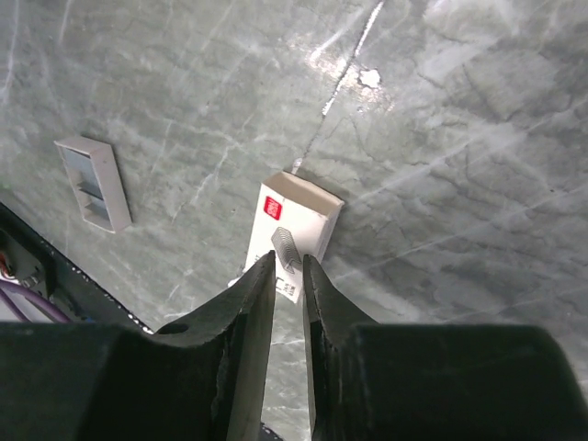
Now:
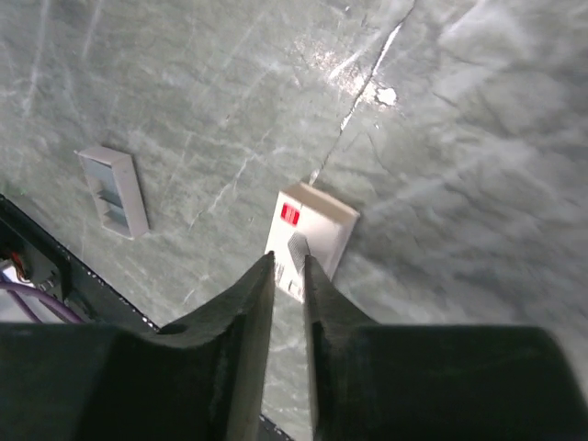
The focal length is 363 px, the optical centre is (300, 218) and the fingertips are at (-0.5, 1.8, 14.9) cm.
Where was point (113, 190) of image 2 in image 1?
[93, 182]
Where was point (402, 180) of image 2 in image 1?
[388, 168]
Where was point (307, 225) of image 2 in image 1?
[290, 218]
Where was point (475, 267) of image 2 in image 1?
[463, 259]
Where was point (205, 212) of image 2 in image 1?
[187, 204]
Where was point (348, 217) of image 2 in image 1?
[333, 207]
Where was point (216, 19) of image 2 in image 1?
[193, 0]
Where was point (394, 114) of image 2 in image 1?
[378, 97]
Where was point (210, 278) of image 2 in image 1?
[195, 273]
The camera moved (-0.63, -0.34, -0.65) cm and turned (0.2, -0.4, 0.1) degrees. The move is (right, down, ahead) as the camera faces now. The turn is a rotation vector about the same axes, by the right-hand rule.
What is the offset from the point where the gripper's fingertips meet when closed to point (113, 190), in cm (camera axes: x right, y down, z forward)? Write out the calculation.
Same point in image 1: (93, 182)
Lens distortion: small
With the camera's turn undone = (93, 182) rotated by (-0.2, 0.4, -0.1) degrees = (96, 184)
Disparity in x = 96 - 113 = -17 px
Pixels from centre = 96 - 300 = -204 px
Depth = (focal length × move right - pixels from centre × move ahead) / disparity = (363 × (-0.63) - (-204) × (-0.65)) / (-17) = (-228.69 - 132.6) / (-17) = -361.29 / (-17) = 21.3 cm
Right of the camera = (x - centre x) × depth / focal length = (113 - 300) × 21.3 / 363 = -11.0 cm
Down from the camera = (y - centre y) × depth / focal length = (190 - 218) × 21.3 / 363 = -1.6 cm
Offset = (right, down, depth) - fingertips = (-11.0, -1.6, 21.3) - (-0.5, 1.8, 14.9) = (-10.5, -3.4, 6.4) cm
Between the fingers? no
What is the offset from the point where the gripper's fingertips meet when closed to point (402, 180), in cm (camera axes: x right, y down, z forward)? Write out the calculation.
Same point in image 1: (388, 168)
Lens distortion: small, but the shift is too small to rely on once the turn is undone
Depth ≈ 14.0 cm
Right of the camera = (x - centre x) × depth / focal length = (402 - 300) × 14.0 / 363 = 3.9 cm
Down from the camera = (y - centre y) × depth / focal length = (180 - 218) × 14.0 / 363 = -1.5 cm
Offset = (right, down, depth) - fingertips = (3.9, -1.5, 14.0) - (-0.5, 1.8, 14.9) = (4.4, -3.3, -0.9) cm
Between the fingers? no
